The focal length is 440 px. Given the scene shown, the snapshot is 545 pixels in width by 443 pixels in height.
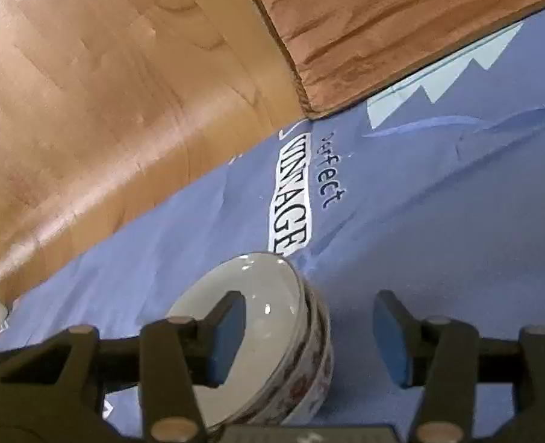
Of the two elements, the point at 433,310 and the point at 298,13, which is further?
the point at 298,13

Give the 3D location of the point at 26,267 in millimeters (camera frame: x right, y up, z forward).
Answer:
(-414, -83, 673)

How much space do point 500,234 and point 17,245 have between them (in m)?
0.727

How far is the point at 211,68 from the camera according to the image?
0.502 m

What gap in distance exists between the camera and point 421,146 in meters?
0.284

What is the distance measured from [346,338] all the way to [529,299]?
3.53 inches

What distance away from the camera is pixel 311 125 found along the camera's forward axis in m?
0.434

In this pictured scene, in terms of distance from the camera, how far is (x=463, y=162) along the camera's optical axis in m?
0.238

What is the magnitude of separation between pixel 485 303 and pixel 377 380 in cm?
5.9

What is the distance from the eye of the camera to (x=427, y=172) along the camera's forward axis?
259 millimetres

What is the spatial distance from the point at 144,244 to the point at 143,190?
0.129m

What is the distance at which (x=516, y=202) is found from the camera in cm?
19.8

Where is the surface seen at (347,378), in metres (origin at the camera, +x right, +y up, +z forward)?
(0.034, -0.074, 0.199)

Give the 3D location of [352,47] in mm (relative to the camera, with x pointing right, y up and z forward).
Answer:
(84, 185, 447)

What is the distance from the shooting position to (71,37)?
18.69 inches

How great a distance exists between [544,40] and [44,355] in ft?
1.172

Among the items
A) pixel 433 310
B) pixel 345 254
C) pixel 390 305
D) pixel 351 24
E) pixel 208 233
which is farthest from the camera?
pixel 351 24

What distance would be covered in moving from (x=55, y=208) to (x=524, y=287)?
0.640m

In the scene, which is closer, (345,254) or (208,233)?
(345,254)

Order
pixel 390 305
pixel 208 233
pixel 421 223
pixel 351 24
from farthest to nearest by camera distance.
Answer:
pixel 351 24 → pixel 208 233 → pixel 421 223 → pixel 390 305

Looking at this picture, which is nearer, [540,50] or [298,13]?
[540,50]

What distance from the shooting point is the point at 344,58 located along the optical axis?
17.86 inches

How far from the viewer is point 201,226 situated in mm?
408
